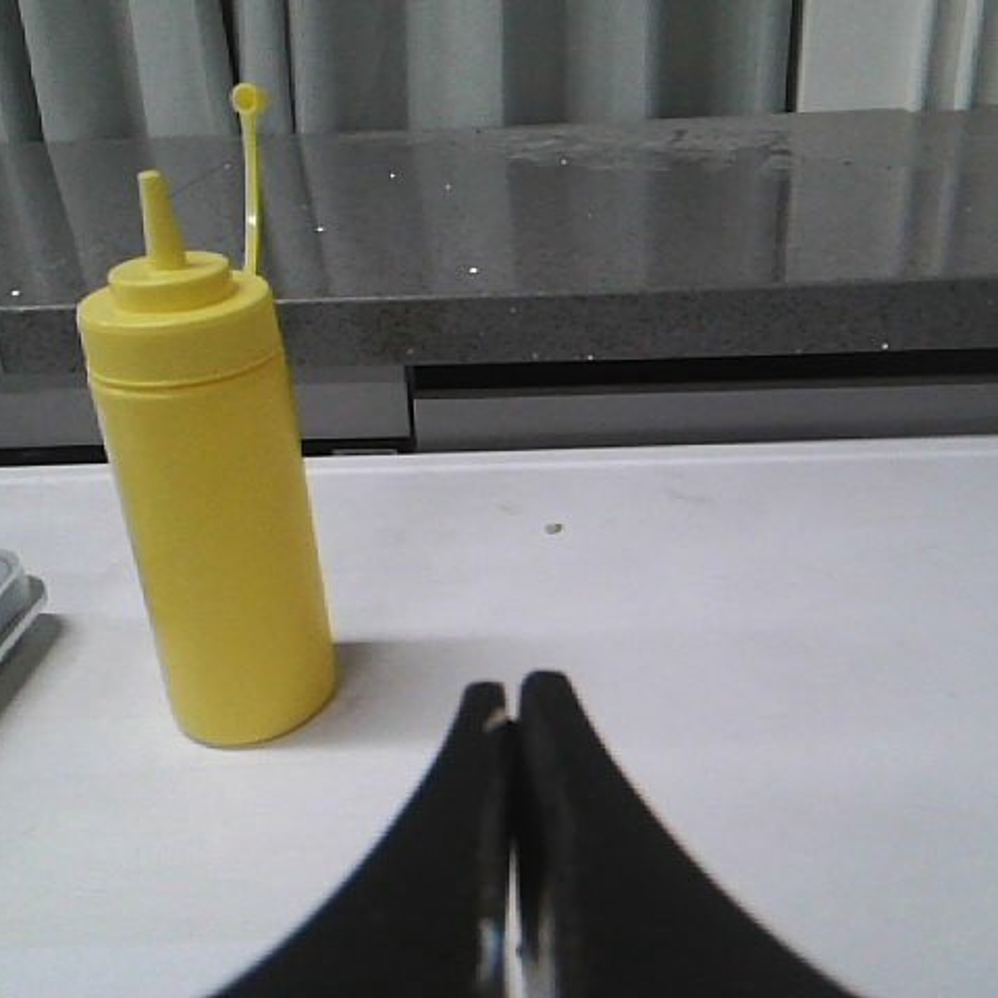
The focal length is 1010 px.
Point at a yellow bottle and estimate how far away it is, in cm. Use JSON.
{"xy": [181, 342], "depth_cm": 30.2}
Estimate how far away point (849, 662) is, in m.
0.395
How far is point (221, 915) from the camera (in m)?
0.307
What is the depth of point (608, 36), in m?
1.033
